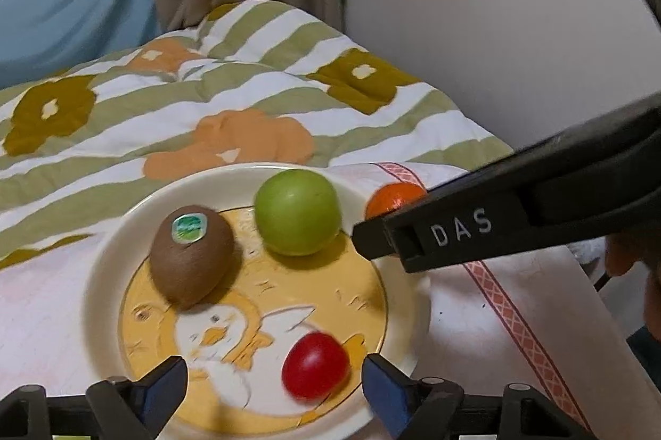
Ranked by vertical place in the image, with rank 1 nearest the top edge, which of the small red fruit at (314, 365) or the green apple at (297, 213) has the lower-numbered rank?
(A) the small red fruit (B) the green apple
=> B
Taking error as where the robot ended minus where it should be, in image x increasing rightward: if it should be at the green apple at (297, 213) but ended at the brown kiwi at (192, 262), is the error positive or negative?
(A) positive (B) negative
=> B
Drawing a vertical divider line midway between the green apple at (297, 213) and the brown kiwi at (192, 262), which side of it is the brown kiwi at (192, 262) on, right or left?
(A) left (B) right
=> A
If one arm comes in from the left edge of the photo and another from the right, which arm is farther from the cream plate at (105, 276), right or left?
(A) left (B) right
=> B
